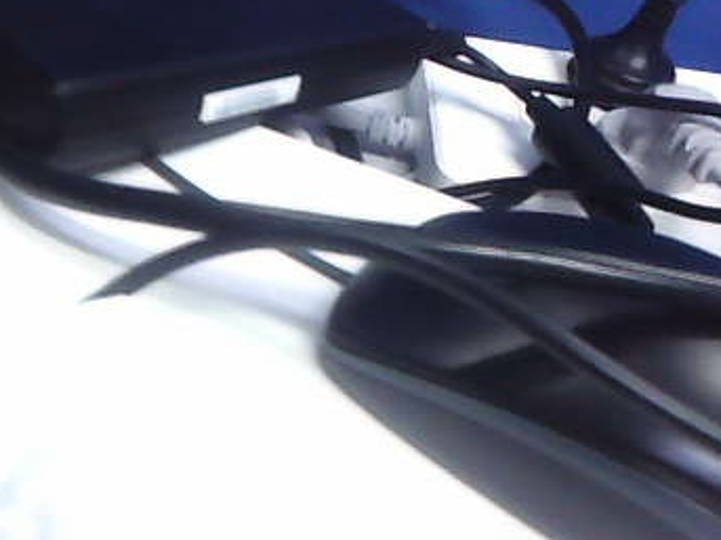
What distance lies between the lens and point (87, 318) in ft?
0.570

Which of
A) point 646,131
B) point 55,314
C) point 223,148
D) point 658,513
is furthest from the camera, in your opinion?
point 646,131

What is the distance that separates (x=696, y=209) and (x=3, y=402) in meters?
0.193

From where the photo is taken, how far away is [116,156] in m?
0.205

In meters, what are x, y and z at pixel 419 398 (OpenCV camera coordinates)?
(0.010, 0.022, 0.165)

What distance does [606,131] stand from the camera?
12.14 inches

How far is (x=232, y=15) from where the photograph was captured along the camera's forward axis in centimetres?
23.2

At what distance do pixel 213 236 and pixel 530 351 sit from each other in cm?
5.6

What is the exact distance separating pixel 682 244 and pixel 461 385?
2.02 inches

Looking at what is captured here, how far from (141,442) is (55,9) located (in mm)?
101

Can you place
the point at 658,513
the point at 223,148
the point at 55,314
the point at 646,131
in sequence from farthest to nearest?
the point at 646,131 → the point at 223,148 → the point at 55,314 → the point at 658,513

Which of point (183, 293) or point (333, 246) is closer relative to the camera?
point (333, 246)

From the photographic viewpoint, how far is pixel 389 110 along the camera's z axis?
324 millimetres

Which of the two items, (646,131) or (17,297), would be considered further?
(646,131)

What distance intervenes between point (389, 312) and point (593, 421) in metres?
0.040

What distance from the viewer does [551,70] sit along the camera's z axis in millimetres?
367

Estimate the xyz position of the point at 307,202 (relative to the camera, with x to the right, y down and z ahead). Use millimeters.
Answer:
(-12, -15, 215)

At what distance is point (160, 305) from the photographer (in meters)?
0.180

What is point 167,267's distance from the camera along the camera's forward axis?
177 millimetres

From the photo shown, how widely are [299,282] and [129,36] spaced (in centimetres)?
6.7

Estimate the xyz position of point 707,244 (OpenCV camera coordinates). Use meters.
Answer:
(0.098, -0.008, 0.283)

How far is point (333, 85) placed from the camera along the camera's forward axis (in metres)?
0.249
